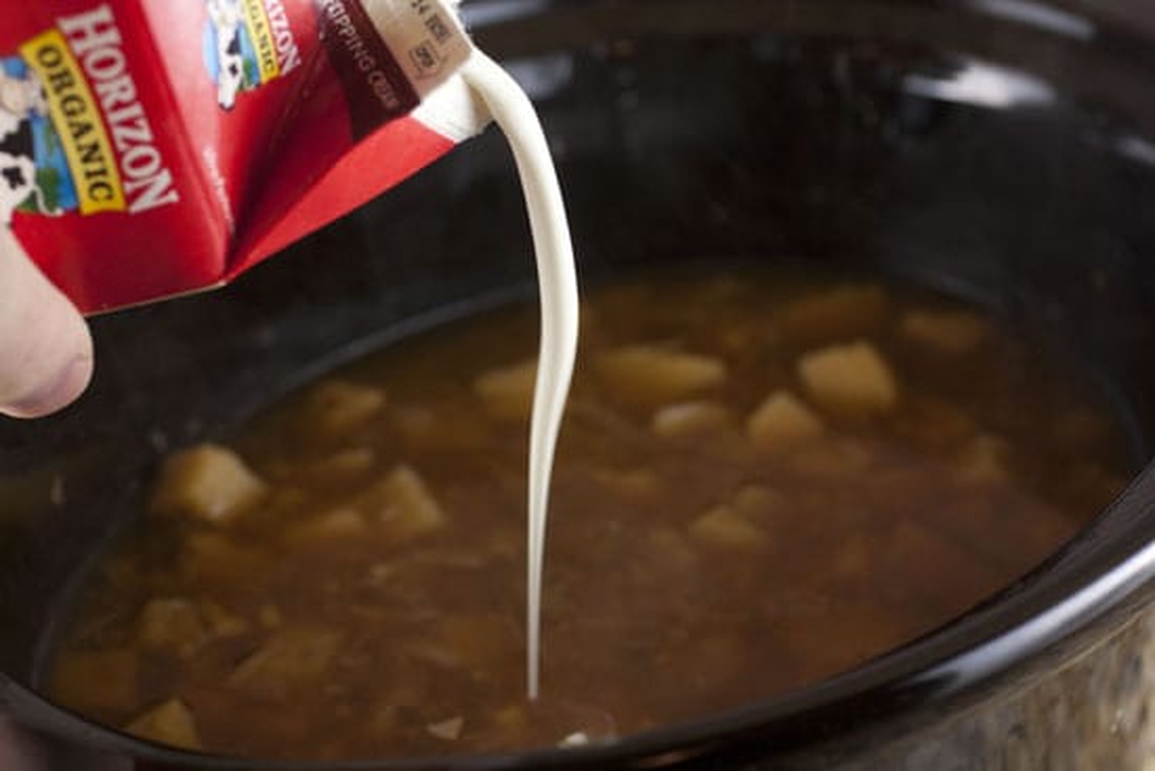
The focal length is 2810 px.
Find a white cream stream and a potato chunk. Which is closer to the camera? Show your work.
White cream stream: pixel (551, 316), depth ≈ 56.9 cm
Potato chunk: pixel (658, 372), depth ≈ 68.0 cm
Depths: 56.9 < 68.0
Closer: white cream stream
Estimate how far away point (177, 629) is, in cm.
61.7
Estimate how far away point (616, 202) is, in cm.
71.9
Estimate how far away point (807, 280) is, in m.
0.712
